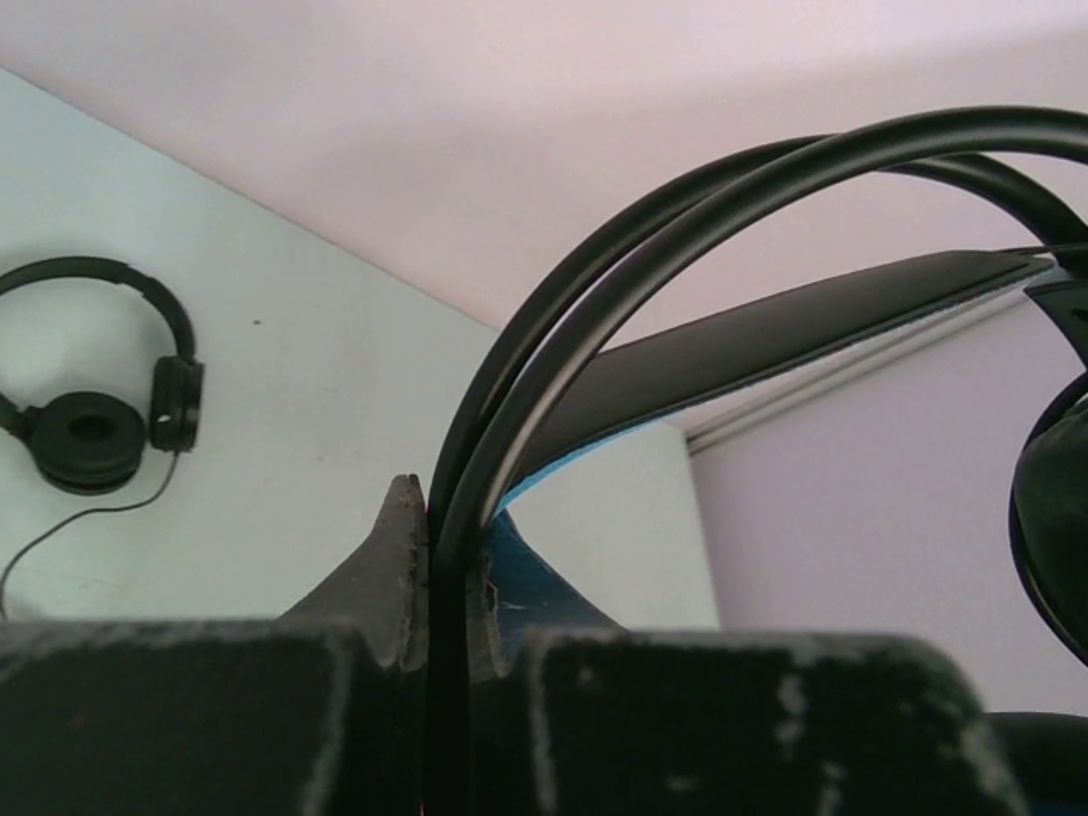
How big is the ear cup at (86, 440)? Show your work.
Real span: about 6.7 cm
Edge pixels: (68, 489), (103, 395)
Span in the image = sqrt((103 - 68)^2 + (489 - 395)^2) = 100 px
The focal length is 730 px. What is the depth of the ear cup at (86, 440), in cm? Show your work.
Distance = focal length * real span / span in the image = 730 * 6.7 / 100 = 48.9 cm
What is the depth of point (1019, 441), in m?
0.781
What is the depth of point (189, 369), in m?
0.515
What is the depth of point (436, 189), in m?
0.708
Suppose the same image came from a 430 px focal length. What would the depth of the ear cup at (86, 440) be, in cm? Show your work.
Distance = focal length * real span / span in the image = 430 * 6.7 / 100 = 28.8 cm
